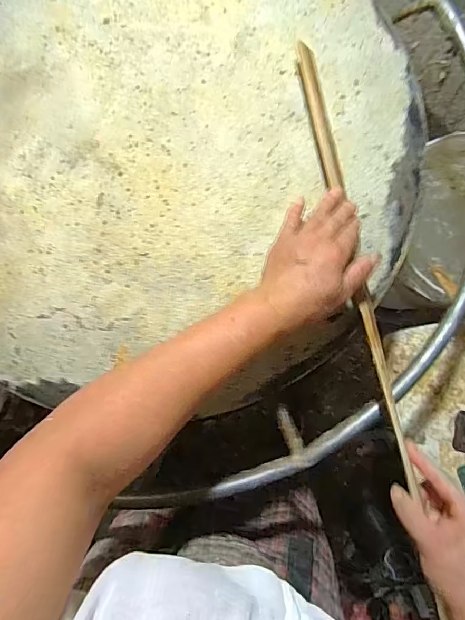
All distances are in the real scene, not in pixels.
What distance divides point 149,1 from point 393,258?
0.43m

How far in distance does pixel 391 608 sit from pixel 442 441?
81.8 cm

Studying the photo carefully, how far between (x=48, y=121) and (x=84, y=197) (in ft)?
0.34

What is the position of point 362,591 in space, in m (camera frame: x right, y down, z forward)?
(0.370, 0.799, 1.224)

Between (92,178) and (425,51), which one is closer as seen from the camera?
(92,178)

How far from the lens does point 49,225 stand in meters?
0.46

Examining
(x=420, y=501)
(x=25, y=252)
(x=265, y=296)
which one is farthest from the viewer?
(x=25, y=252)

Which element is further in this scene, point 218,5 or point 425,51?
point 425,51

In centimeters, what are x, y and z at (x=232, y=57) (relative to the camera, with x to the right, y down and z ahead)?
(-0.1, -30.7, 48.0)

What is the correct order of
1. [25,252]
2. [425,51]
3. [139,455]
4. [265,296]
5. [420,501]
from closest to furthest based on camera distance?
[139,455]
[265,296]
[420,501]
[25,252]
[425,51]

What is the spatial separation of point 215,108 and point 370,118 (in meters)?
0.18

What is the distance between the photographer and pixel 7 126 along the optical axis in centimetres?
47.1

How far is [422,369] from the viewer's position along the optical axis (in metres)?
0.47

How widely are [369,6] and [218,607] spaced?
0.63 meters

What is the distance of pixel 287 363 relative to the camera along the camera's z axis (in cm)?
45.7

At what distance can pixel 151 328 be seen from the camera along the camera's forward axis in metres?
0.46

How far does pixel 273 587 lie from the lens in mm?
292

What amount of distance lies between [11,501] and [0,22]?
21.65 inches

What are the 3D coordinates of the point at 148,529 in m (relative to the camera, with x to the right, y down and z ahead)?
(-0.115, 0.296, 0.576)

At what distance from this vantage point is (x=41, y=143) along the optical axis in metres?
0.47

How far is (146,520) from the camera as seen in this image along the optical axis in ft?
1.91

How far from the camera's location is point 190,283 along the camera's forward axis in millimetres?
459

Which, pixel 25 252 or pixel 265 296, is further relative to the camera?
pixel 25 252
